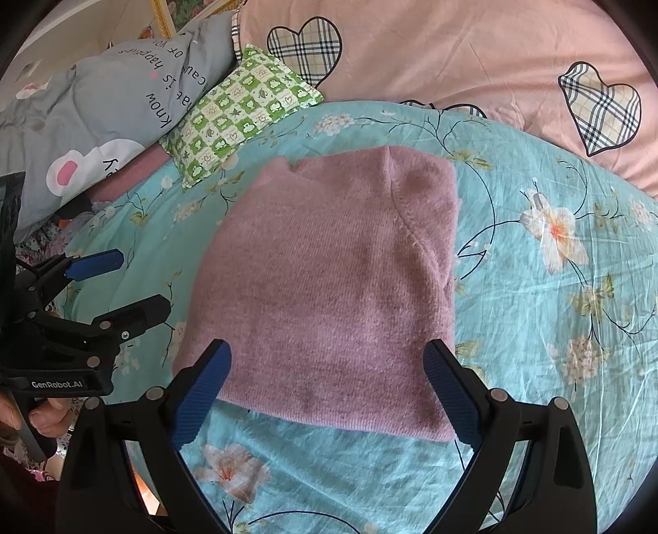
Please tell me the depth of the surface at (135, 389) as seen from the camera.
It's about 8.1 inches away.
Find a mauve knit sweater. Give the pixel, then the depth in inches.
(329, 288), 6.8 inches
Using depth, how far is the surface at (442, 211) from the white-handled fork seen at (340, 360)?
I can't find the white-handled fork in this picture.
